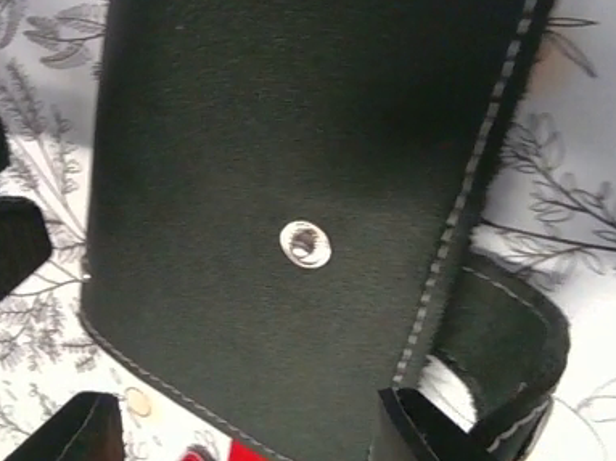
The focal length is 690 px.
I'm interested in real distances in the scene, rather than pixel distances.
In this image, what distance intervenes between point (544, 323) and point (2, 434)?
20.0cm

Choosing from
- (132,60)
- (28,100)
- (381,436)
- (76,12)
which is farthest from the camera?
(28,100)

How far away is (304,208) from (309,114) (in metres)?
0.016

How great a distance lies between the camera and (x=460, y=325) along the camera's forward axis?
12.4cm

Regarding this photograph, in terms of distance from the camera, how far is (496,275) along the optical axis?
118mm

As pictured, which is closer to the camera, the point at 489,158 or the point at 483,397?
the point at 489,158

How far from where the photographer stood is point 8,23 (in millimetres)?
161

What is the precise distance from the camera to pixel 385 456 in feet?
0.310

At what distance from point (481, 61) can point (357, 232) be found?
0.110ft

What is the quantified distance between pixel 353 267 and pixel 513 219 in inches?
1.05

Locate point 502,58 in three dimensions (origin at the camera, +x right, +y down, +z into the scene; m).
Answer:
(0.026, -0.023, 0.094)

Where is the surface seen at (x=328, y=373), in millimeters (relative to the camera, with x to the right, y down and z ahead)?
(3, 26, 128)

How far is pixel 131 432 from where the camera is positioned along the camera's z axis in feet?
0.641

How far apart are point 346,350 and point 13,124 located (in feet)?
0.360

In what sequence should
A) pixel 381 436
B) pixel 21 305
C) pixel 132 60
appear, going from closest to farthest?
1. pixel 381 436
2. pixel 132 60
3. pixel 21 305

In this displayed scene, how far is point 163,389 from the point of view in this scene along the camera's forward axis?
15.2 centimetres

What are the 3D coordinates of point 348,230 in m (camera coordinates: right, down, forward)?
(0.006, 0.000, 0.114)

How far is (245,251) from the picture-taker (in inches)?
4.98

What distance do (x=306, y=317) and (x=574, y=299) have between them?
44mm

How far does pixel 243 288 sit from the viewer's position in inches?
5.11

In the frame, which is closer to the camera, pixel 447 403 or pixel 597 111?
pixel 597 111

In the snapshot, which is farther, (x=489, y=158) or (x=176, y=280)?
(x=176, y=280)

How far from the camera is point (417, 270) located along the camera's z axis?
112 mm
